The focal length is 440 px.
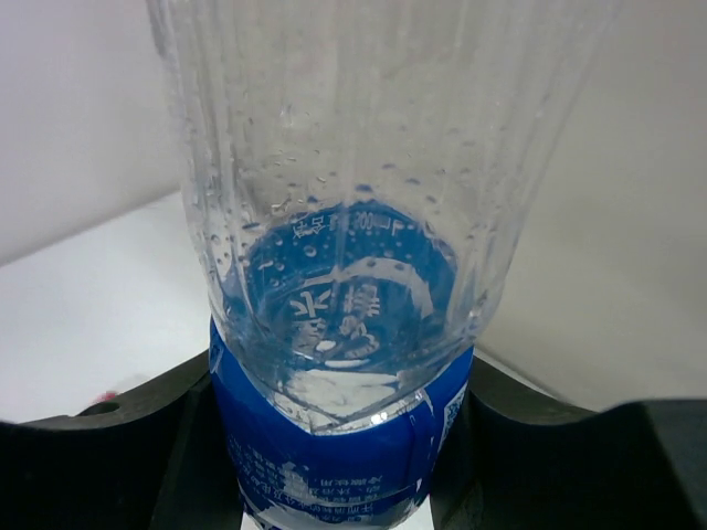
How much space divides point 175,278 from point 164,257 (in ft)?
0.214

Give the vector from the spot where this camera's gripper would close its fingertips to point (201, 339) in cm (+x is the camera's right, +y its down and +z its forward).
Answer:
(-22.0, 8.5, 48.8)

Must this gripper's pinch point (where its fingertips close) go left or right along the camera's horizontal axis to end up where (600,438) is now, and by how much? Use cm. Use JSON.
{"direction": "right", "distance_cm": 2.8}

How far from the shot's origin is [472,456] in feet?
0.247

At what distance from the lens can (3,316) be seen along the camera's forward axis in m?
0.661

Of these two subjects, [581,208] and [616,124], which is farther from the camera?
[581,208]

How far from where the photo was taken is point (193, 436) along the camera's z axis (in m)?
0.081

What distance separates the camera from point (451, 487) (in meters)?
0.091

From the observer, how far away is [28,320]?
2.153 ft

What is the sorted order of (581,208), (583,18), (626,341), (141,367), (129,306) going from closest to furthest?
(583,18) < (581,208) < (626,341) < (141,367) < (129,306)

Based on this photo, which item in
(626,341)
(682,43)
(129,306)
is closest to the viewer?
(682,43)

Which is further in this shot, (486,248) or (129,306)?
(129,306)

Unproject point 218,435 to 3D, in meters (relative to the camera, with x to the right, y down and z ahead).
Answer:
(-0.030, 0.036, 0.095)

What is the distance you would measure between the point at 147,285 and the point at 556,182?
0.624 meters

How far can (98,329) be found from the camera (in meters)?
0.646

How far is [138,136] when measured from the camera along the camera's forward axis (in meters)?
0.863

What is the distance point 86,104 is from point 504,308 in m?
0.784

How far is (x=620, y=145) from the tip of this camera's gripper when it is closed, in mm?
372

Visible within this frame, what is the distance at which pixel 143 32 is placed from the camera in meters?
0.795

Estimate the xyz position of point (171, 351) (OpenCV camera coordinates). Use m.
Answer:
(-0.262, 0.119, 0.619)

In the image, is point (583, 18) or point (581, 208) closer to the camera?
point (583, 18)

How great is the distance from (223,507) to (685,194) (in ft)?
1.444

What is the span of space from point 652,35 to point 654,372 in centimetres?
34.5

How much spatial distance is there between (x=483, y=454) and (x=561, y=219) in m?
0.456

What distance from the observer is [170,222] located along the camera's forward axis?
84.6 cm

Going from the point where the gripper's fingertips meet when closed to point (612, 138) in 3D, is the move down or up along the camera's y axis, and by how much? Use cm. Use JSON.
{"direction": "up", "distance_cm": 13.8}

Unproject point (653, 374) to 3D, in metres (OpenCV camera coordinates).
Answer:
(0.333, 0.119, 0.483)
